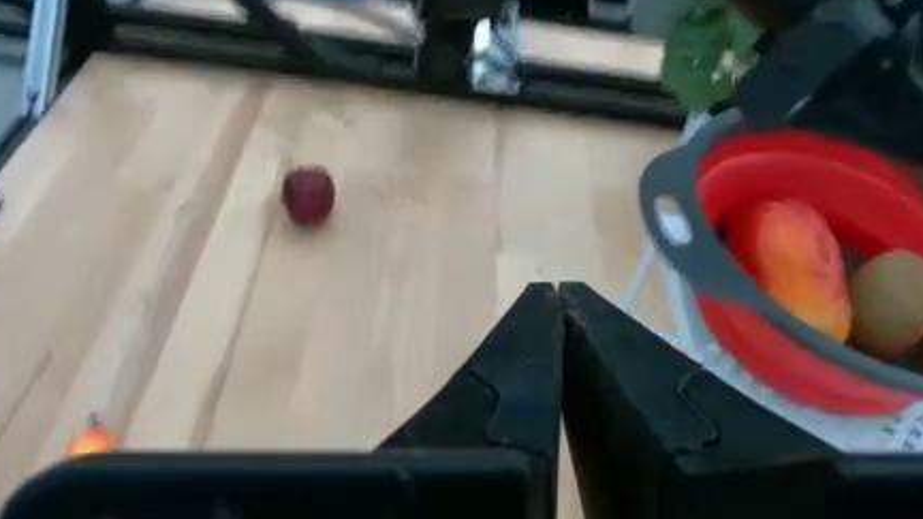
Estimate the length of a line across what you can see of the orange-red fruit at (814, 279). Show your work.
True size: about 7.9 cm
Edge pixels: (756, 208), (852, 325)
Size in pixels = sqrt((852 - 756)^2 + (325 - 208)^2) = 151 px
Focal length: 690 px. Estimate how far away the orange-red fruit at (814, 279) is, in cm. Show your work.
Depth = focal length * true size / size in pixels = 690 * 7.9 / 151 = 36.1 cm
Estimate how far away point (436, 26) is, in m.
0.697
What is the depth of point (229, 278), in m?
0.527
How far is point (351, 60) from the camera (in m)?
0.724
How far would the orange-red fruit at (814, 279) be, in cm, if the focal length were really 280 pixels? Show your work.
Depth = focal length * true size / size in pixels = 280 * 7.9 / 151 = 14.6 cm
